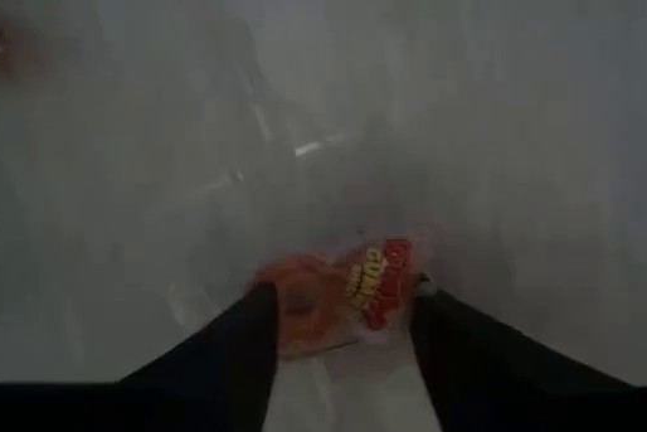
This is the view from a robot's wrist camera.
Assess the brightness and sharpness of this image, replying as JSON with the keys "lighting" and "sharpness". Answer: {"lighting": "dim", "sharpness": "somewhat blurry"}
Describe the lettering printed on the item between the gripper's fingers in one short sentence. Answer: It has bold red and yellow lettering printed on it.
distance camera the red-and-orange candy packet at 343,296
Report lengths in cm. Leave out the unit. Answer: 10
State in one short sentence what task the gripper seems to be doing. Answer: The gripper seems to be picking up or placing a small wrapped candy packet.
